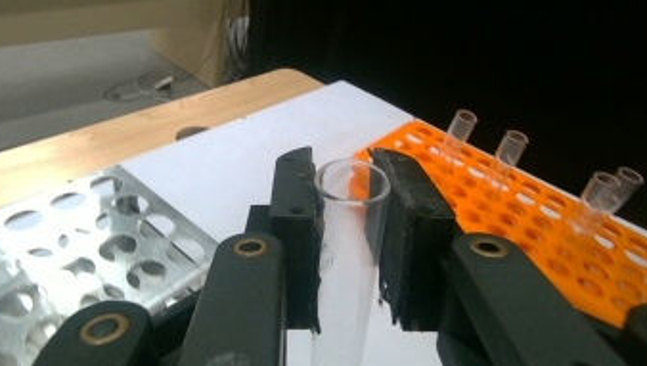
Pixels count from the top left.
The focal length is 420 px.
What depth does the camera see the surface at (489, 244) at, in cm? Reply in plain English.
The z-distance from the camera to the surface at (489, 244) is 7.5 cm.
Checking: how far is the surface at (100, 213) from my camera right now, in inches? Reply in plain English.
The z-distance from the camera to the surface at (100, 213) is 8.7 in.
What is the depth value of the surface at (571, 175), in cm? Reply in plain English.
The depth of the surface at (571, 175) is 103.7 cm.
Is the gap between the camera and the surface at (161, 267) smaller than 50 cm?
yes
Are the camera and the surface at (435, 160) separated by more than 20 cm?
yes
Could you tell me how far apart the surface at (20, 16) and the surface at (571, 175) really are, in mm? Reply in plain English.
The distance separating the surface at (20, 16) and the surface at (571, 175) is roughly 1625 mm.
